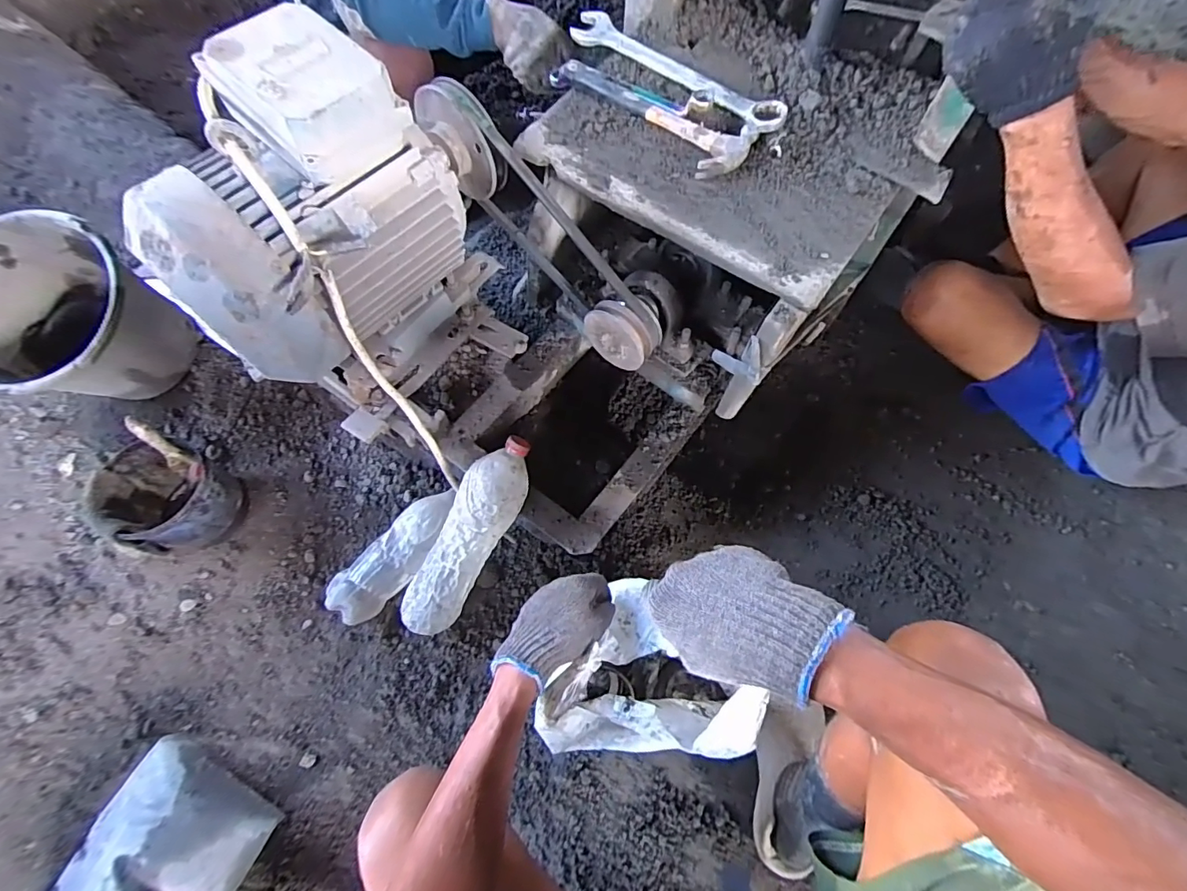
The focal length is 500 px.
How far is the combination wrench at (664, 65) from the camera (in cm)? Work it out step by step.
Edge pixels: (580, 19), (786, 120)
Actual span parallel to the image plane ≈ 29.9 cm
Apparent span = √((786 − 580)² + (120 − 19)²) = 229 px
Depth = focal length × actual span ÷ apparent span = 500 × 29.9 ÷ 229 = 65.3 cm
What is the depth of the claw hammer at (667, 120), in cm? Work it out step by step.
Edge pixels: (569, 61), (742, 163)
Actual span parallel to the image plane ≈ 25.9 cm
Apparent span = √((742 − 569)² + (163 − 61)²) = 201 px
Depth = focal length × actual span ÷ apparent span = 500 × 25.9 ÷ 201 = 64.4 cm
